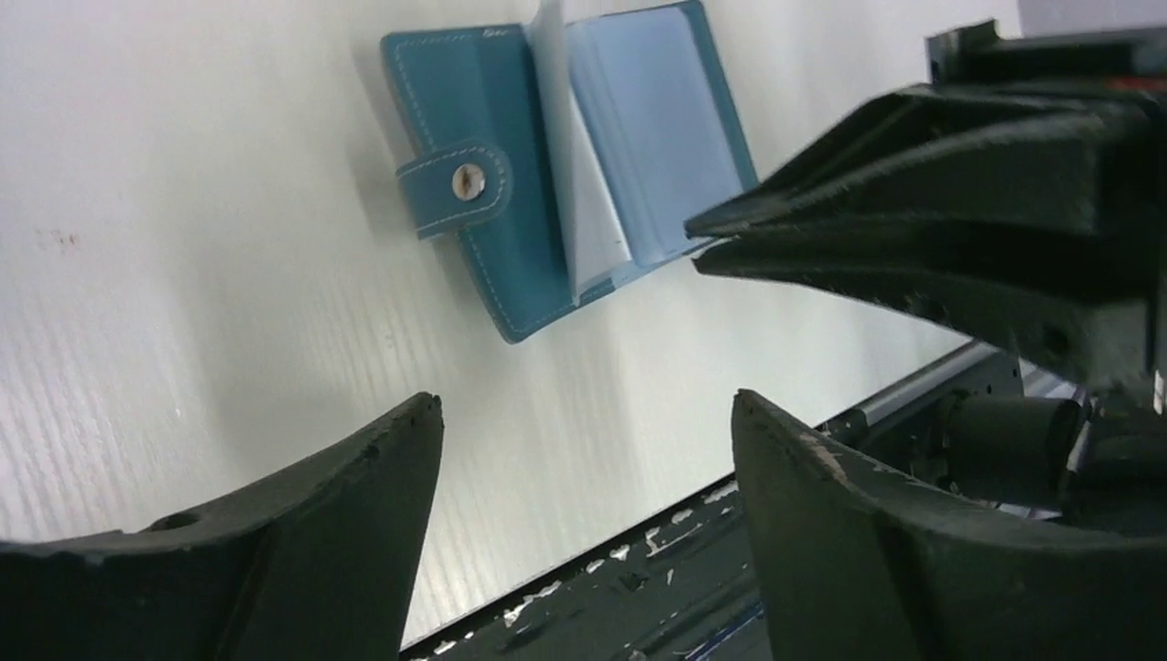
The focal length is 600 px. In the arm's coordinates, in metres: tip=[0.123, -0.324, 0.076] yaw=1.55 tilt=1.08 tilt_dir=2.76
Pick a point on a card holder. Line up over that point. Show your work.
Card holder: pixel (464, 81)
Where the gripper would land: (477, 400)
Gap right in the image ≈ -0.013 m
Gap up in the image ≈ 0.104 m
Image right, in the arm's axes = (cos(yaw), sin(yaw)) = (cos(1.55), sin(1.55)) = (0.021, 1.000)
Image up, in the arm's axes = (-sin(yaw), cos(yaw)) = (-1.000, 0.021)
Move = gap right · image right + gap up · image up = -0.013 · (0.021, 1.000) + 0.104 · (-1.000, 0.021) = (-0.104, -0.011) m
Target = tip + move = (0.123, -0.324) + (-0.104, -0.011) = (0.019, -0.335) m
Length of the move = √((-0.104)² + (-0.011)²) = 0.105 m
Already lined up (within 0.02 m)? 0.105 ≥ 0.02, so no
